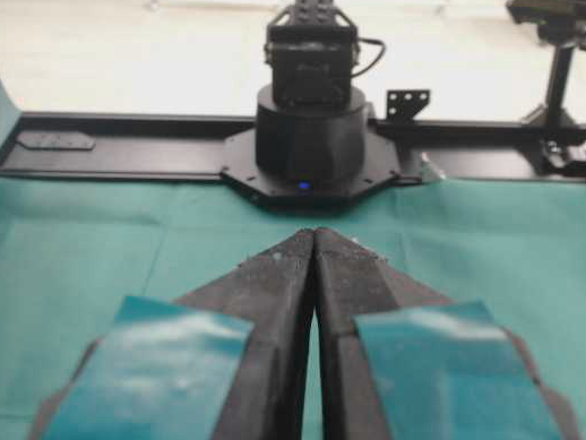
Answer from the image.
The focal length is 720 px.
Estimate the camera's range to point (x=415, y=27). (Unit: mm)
3934 millimetres.
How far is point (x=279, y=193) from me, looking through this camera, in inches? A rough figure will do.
30 inches.
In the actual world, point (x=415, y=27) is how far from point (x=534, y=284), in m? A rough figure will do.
3.50 metres.
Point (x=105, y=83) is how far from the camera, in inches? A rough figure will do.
128 inches.
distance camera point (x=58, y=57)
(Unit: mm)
3545 millimetres.
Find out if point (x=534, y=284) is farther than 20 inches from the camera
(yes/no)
Yes.
